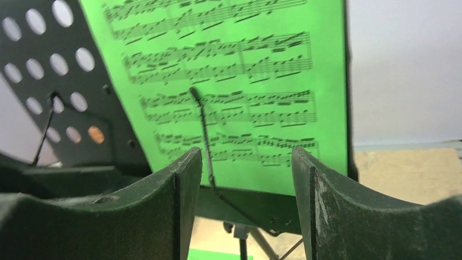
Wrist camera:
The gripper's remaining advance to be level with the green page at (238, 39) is 8 centimeters.
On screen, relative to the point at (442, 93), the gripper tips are lower.
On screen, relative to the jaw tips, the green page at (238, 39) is higher.
